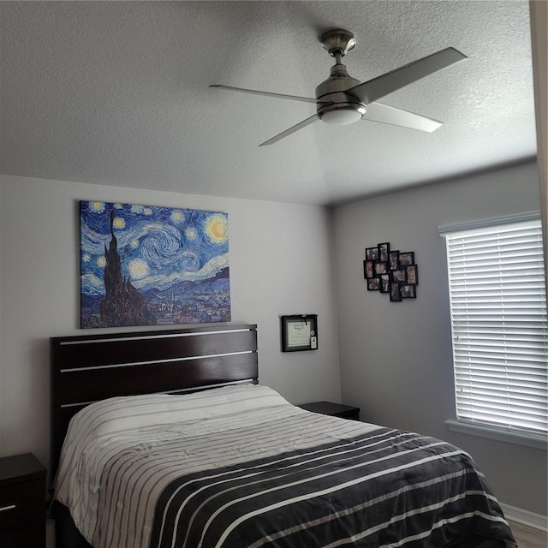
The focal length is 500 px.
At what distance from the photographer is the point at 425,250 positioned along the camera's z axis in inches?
161

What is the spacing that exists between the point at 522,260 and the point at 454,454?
1.51 m

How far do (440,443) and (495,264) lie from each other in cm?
149

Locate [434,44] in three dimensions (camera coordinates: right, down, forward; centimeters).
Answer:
(61, -87, 187)

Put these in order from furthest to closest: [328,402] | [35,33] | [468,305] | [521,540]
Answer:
[328,402]
[468,305]
[521,540]
[35,33]

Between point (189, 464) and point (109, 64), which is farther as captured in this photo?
point (189, 464)

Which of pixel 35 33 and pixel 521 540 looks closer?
pixel 35 33

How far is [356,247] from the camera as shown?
4715 millimetres

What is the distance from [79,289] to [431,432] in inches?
116

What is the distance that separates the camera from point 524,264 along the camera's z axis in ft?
11.1

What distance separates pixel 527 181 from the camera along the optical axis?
11.2 feet

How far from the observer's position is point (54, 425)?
3.28 metres

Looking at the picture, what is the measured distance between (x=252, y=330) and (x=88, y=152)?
196 cm

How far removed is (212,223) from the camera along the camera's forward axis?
4156mm

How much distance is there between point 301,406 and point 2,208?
9.41ft

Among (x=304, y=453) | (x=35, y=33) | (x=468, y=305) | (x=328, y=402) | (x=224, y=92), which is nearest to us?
(x=35, y=33)

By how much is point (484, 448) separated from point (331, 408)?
1.24m

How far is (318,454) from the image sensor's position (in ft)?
8.41

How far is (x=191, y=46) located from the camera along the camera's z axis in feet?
6.00

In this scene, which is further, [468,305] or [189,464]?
[468,305]

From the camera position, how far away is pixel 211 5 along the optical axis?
159 cm

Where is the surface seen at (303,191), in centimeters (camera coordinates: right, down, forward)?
(25, -70, 421)

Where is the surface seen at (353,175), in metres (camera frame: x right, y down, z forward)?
(0.60, -0.74, 3.73)
